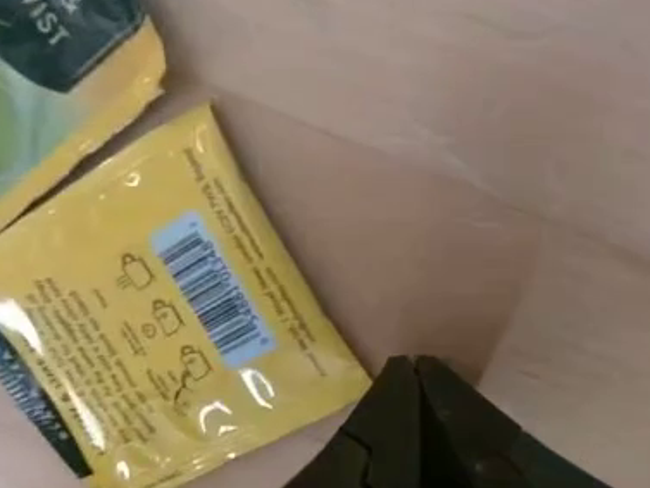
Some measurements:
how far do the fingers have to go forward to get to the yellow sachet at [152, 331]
0.008 metres.
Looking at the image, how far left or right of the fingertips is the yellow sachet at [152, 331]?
0.055 metres to the left.
